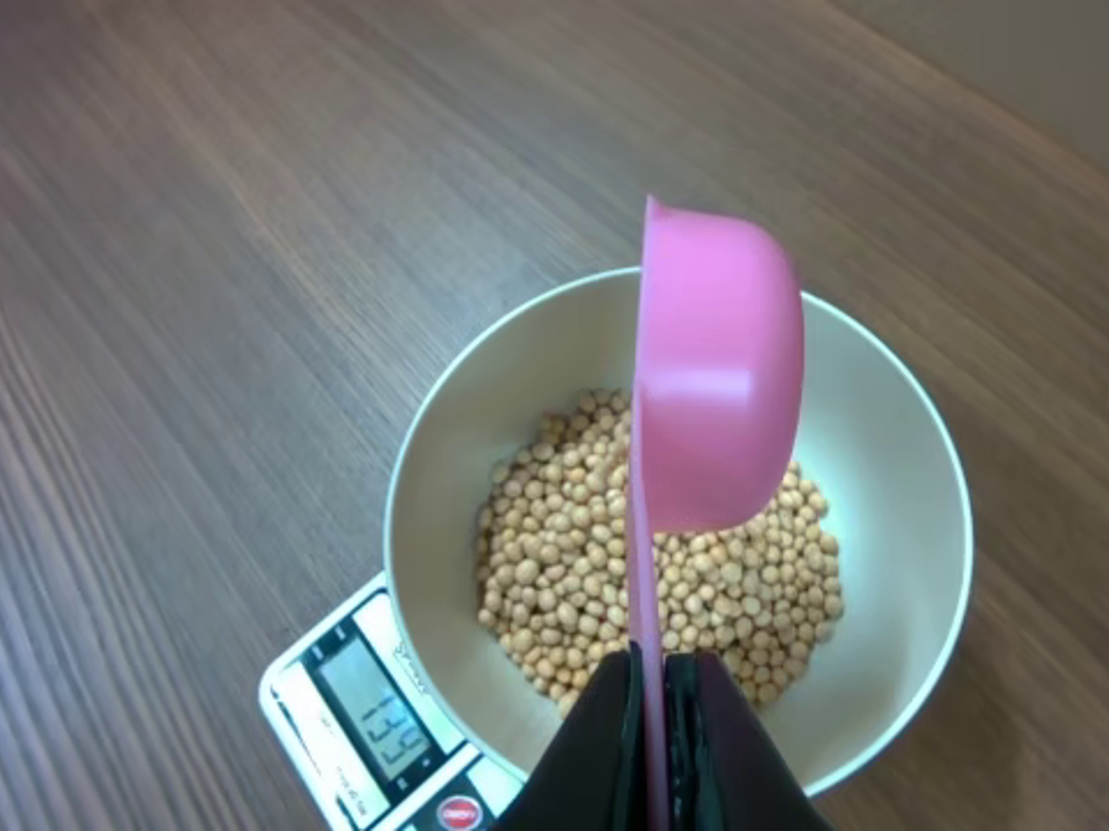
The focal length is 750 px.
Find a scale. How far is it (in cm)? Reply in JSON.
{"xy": [398, 774], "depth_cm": 25.8}
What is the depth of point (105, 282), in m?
0.384
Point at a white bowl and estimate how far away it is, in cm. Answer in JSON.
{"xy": [874, 451], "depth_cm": 25.1}
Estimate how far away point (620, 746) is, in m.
0.068
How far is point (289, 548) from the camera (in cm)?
31.5
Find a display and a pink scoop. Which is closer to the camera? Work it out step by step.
Display: at (382, 719), depth ≈ 26.6 cm
Pink scoop: at (722, 333), depth ≈ 11.8 cm
Comparison: 11.8 < 26.6
Answer: pink scoop
